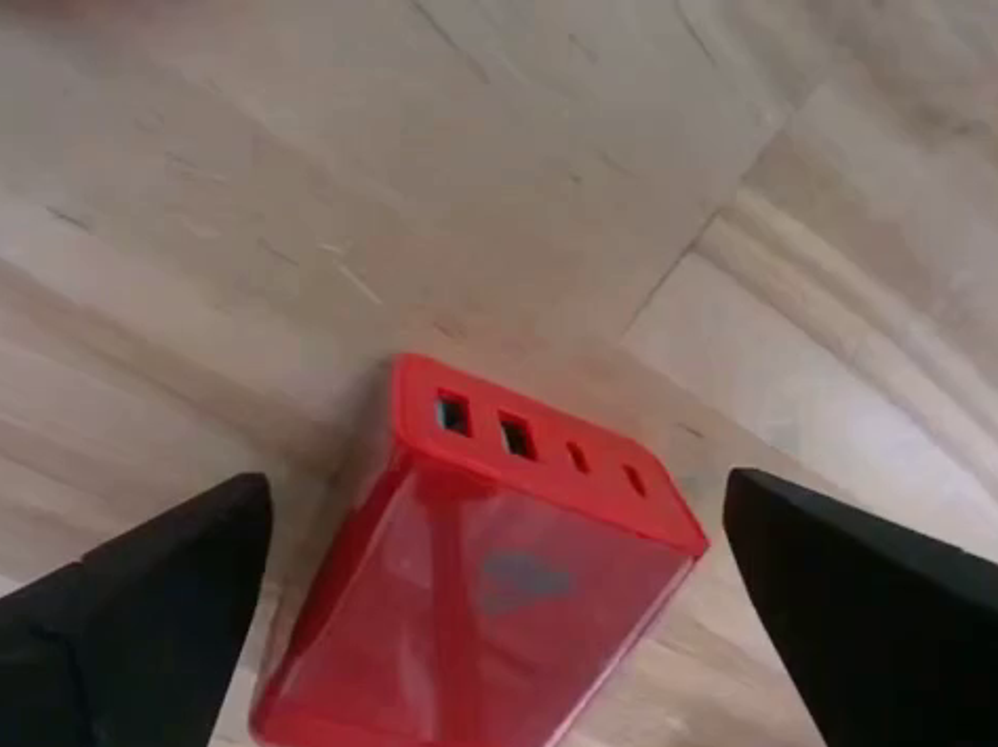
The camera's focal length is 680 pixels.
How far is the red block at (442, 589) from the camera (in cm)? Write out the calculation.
Real size: about 4.3 cm
Endpoints: (331, 544), (618, 661)
Size in pixels = sqrt((618 - 331)^2 + (661 - 544)^2) = 310 px
Depth = focal length * real size / size in pixels = 680 * 4.3 / 310 = 9.4 cm
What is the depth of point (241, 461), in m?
0.11
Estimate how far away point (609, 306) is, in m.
0.10
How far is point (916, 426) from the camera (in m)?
0.12
